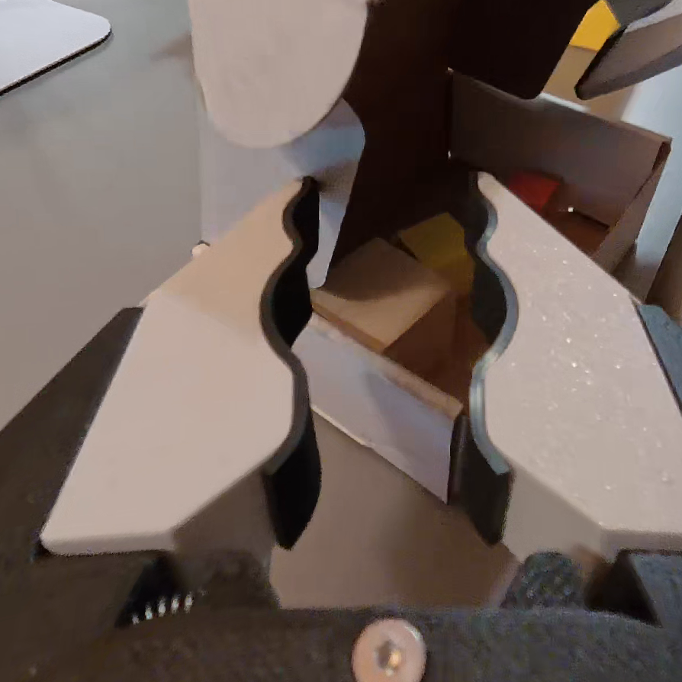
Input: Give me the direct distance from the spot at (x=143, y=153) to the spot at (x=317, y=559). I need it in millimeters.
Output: About 232 mm, straight-line.
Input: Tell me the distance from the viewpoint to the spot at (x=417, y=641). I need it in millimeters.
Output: It's roughly 57 mm from the lens.
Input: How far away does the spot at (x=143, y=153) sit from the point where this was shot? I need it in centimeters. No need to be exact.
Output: Maybe 33 cm.
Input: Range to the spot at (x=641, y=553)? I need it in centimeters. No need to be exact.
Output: Around 6 cm.
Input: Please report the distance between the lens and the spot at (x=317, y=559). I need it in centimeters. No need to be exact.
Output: Close to 20 cm.
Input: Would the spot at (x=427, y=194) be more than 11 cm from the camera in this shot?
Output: yep
